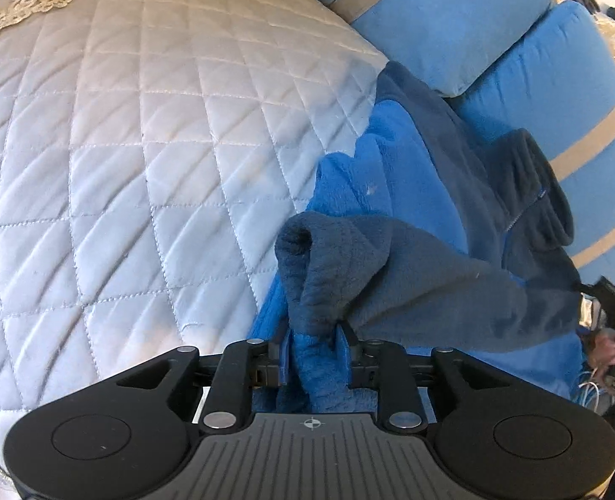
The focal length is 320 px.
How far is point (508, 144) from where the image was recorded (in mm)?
329

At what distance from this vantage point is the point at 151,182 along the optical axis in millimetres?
160

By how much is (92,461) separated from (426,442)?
2.61 inches

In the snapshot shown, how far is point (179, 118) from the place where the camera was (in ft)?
0.598

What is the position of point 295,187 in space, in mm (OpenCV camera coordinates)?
(-8, -43, 214)

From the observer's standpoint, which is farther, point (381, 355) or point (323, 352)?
point (323, 352)

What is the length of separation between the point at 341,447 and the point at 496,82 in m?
0.495

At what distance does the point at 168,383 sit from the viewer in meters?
0.069

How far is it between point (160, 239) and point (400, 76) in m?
0.276

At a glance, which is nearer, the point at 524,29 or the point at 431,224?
the point at 431,224

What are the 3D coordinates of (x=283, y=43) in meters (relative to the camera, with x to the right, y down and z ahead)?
(-0.025, -0.209, 0.268)

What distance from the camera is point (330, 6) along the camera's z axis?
13.18 inches

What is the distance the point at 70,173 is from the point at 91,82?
75mm

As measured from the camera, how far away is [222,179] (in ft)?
0.609

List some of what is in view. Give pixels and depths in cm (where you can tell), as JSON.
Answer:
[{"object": "blue pillows", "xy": [503, 42], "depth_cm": 30.7}, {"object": "fleece garment", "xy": [441, 232]}, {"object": "quilted bedspread", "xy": [124, 160], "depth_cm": 15.4}]

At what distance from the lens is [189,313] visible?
149 millimetres

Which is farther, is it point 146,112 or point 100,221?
point 146,112

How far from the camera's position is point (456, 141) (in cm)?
29.0
